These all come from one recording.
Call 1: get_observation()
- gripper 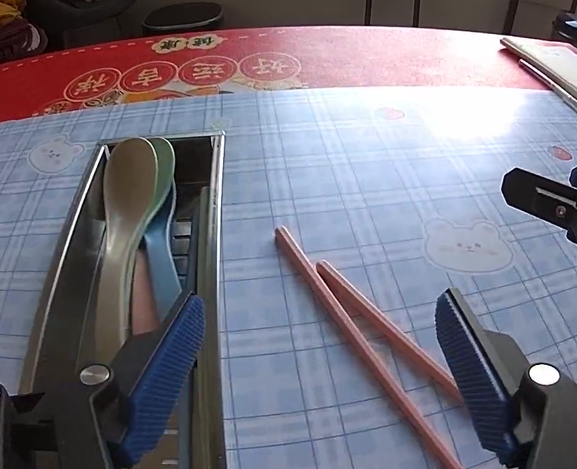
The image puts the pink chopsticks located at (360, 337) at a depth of 0.208 m.
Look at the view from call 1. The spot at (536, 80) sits 0.450 m from the camera.
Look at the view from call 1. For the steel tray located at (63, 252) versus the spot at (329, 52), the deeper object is the spot at (329, 52).
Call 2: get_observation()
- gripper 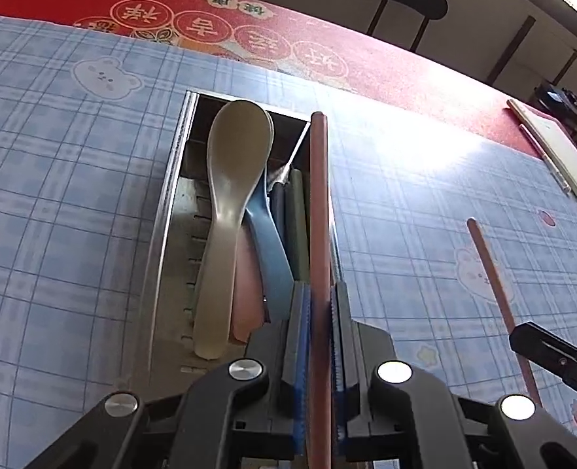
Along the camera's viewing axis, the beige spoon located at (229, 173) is 0.225 m out.
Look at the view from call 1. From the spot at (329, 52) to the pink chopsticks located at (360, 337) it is 0.393 m.
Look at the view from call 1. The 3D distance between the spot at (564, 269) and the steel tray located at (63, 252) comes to 0.324 m.
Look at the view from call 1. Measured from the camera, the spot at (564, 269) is 0.239 m away.
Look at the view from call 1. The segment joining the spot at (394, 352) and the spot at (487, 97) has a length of 0.344 m.
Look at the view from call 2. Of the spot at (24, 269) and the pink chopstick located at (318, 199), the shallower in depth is the pink chopstick located at (318, 199).
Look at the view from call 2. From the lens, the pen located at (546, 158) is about 0.524 m away.
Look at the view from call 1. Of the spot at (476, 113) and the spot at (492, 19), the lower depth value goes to the spot at (476, 113).
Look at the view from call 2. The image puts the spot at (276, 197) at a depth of 0.268 m.
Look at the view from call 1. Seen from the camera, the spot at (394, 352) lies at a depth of 0.207 m.
